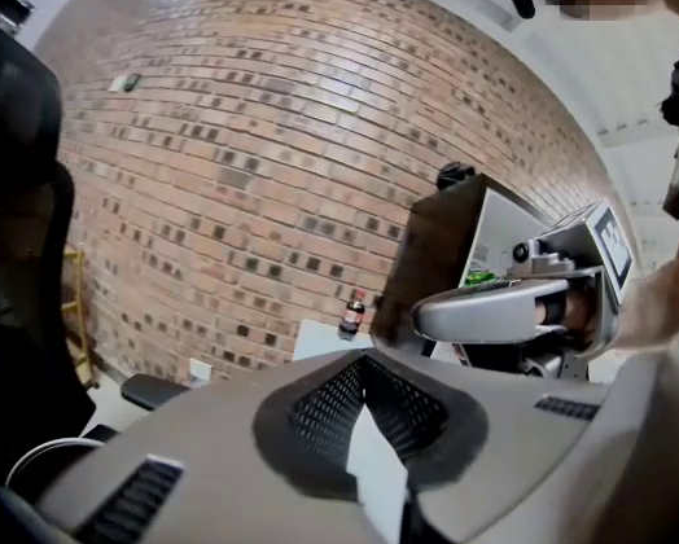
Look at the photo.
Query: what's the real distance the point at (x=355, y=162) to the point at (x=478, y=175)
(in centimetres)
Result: Roughly 39.8 centimetres.
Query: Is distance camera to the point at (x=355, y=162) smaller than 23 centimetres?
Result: Nope.
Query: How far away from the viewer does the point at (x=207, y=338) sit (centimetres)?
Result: Roughly 63.7 centimetres.
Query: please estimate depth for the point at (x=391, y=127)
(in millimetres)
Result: Roughly 552 millimetres.
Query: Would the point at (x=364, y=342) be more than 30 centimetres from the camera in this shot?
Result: Yep.
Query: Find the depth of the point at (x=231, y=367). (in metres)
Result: Roughly 0.663 metres.
